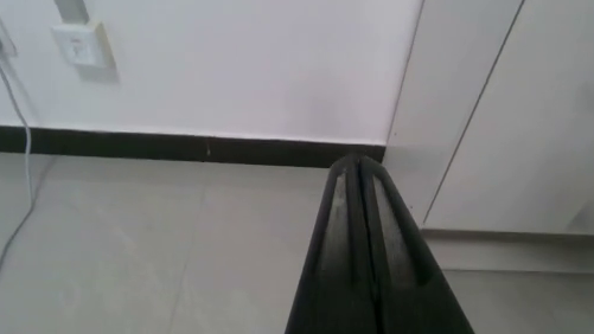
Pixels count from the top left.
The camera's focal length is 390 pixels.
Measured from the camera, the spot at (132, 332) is 51.7 cm away.
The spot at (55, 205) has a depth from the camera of 64.8 cm.
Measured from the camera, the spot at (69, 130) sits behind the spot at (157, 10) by 12.3 cm.
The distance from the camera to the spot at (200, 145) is 68.6 cm.
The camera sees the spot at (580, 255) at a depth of 62.6 cm.
